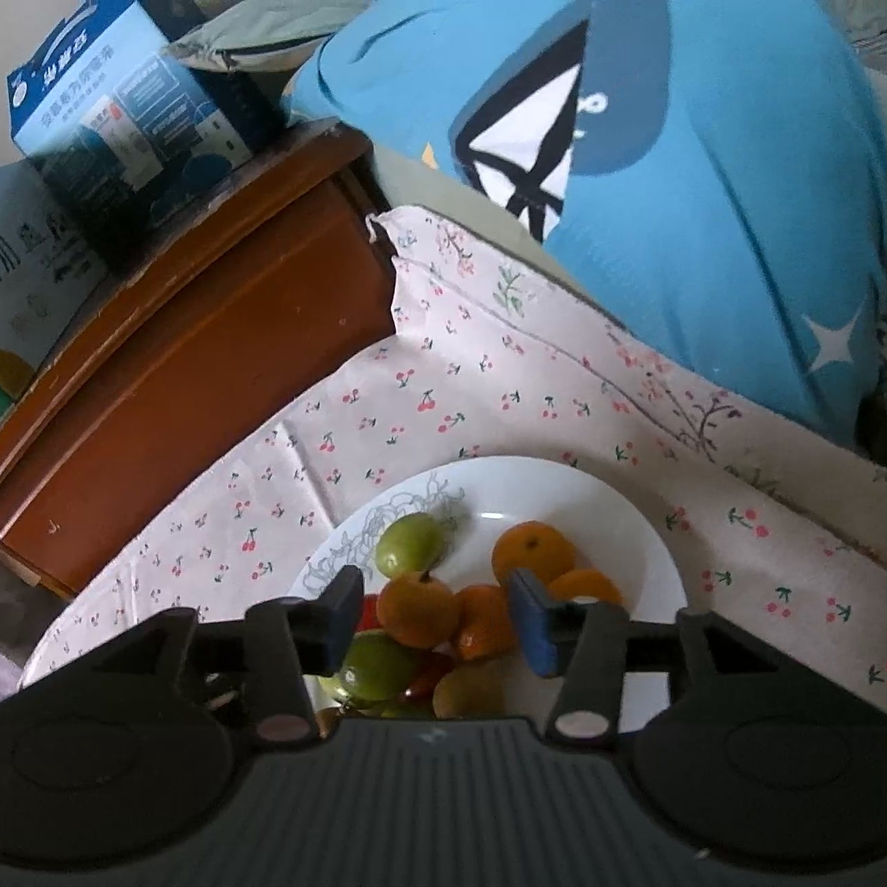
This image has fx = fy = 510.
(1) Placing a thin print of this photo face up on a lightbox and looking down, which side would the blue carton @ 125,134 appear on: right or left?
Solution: left
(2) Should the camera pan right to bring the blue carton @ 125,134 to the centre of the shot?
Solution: no
